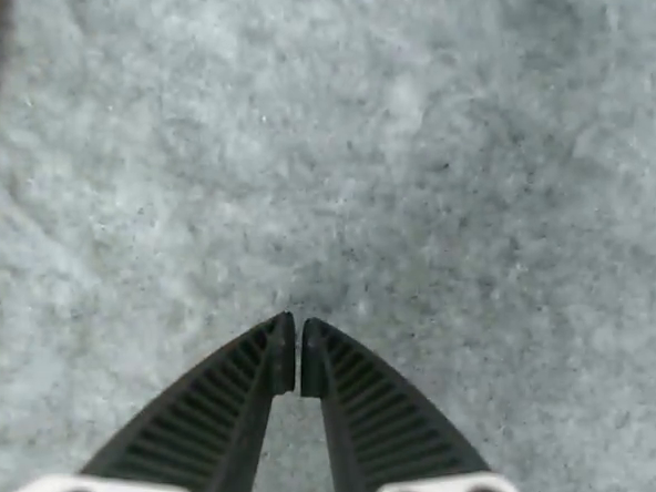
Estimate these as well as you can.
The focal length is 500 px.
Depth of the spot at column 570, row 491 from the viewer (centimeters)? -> 14.6
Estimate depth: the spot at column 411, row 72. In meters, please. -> 0.131
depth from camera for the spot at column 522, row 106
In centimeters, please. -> 13.5
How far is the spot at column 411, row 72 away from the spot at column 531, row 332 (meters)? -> 0.079
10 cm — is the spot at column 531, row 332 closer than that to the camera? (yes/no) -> No.
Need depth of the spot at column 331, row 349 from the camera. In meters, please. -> 0.114
